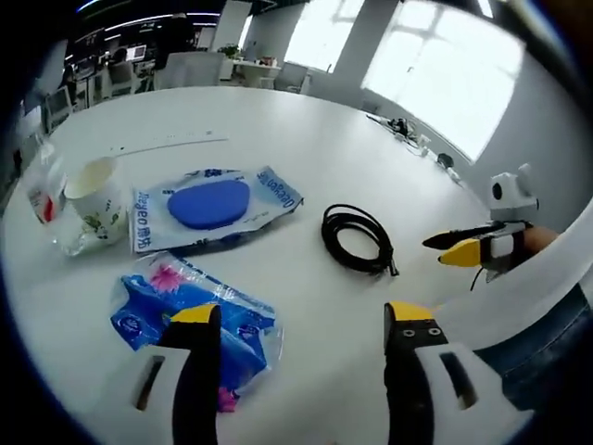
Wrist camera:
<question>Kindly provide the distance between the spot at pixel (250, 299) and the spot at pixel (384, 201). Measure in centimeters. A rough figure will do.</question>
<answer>32 centimeters</answer>
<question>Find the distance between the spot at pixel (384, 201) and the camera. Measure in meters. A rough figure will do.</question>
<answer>0.38 meters</answer>
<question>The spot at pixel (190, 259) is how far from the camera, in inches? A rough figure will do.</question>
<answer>7 inches</answer>
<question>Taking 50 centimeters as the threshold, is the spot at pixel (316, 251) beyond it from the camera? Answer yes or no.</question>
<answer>No</answer>
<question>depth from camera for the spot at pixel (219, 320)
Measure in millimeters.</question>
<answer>100 millimeters</answer>
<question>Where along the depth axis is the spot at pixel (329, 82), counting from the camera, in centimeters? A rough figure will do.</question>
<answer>124 centimeters</answer>
